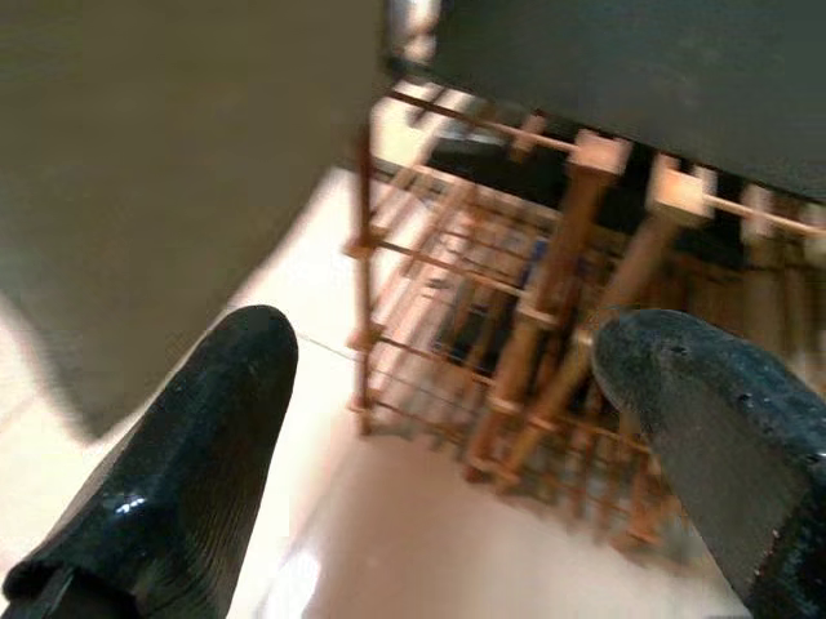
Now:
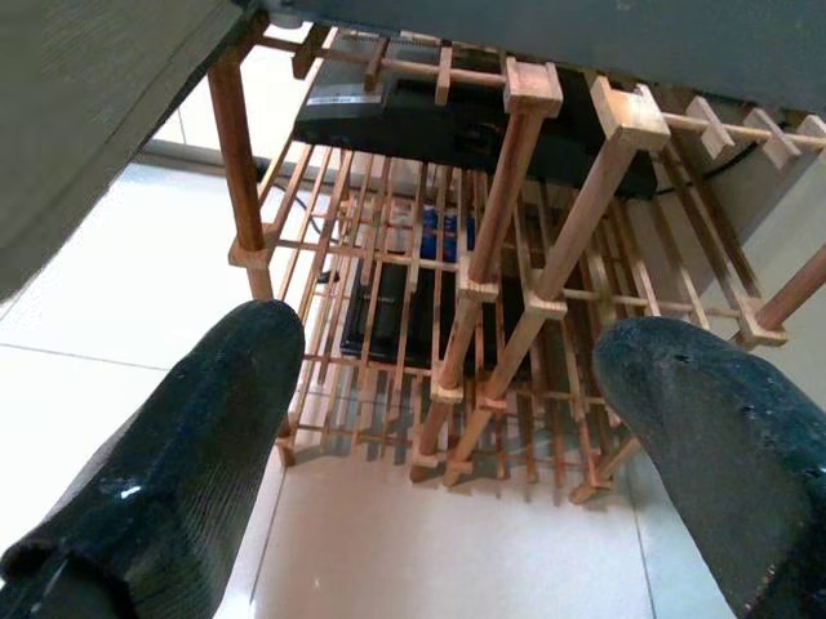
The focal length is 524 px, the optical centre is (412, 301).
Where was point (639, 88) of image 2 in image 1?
[700, 172]
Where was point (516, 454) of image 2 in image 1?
[570, 486]
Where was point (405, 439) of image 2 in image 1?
[468, 440]
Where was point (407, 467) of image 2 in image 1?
[462, 466]
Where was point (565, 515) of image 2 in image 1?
[604, 557]
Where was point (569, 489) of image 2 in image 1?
[612, 533]
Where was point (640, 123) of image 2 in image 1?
[680, 201]
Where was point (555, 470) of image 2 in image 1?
[601, 510]
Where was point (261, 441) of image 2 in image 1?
on the gripper
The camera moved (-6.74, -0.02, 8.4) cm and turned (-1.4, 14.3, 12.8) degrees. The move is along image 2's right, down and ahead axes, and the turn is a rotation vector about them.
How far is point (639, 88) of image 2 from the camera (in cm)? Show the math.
In image 1: (700, 172)
Lens distortion: small
Without the rotation = (700, 172) rotated by (1.4, -14.3, -12.8) degrees = (517, 129)
Shift in x = 517 − 639 = -122 px
Pixels from centre = 517 − 412 = 105 px
Depth = (focal length × move right − pixels from centre × move ahead) ÷ shift = (524 × (-6.74) − 105 × 8.4) ÷ (-122) = (-3531.76 − 882) ÷ (-122) = -4413.76 ÷ (-122) = 36.2 cm
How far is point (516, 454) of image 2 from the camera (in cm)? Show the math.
In image 1: (570, 486)
Lens distortion: small
Without the rotation = (570, 486) rotated by (1.4, -14.3, -12.8) degrees = (468, 440)
Shift in x = 468 − 516 = -48 px
Pixels from centre = 468 − 412 = 56 px
Depth = (focal length × move right − pixels from centre × move ahead) ÷ shift = (524 × (-6.74) − 56 × 8.4) ÷ (-48) = (-3531.76 − 470.4) ÷ (-48) = -4002.16 ÷ (-48) = 83.4 cm
